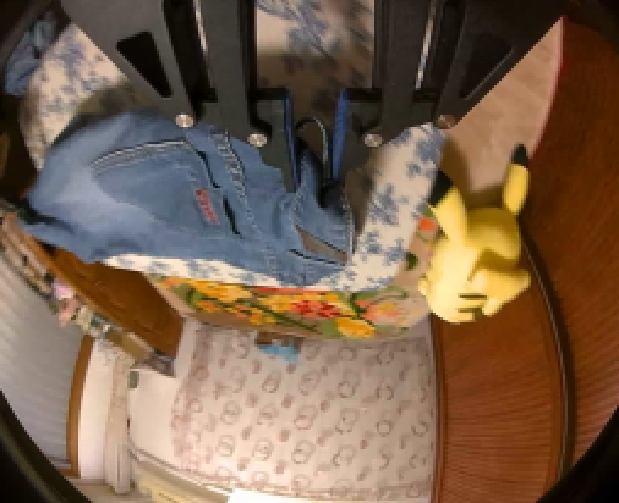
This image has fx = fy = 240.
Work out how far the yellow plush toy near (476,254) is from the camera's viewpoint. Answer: approx. 0.402m
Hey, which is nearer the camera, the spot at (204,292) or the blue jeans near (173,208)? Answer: the blue jeans near (173,208)
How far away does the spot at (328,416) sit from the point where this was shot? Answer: approx. 1.485m
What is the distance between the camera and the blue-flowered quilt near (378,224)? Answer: approx. 0.273m
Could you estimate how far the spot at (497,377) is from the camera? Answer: approx. 0.491m
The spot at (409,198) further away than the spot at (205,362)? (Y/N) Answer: N
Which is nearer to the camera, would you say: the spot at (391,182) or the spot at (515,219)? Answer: the spot at (391,182)
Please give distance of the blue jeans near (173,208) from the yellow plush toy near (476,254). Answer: approx. 0.500m
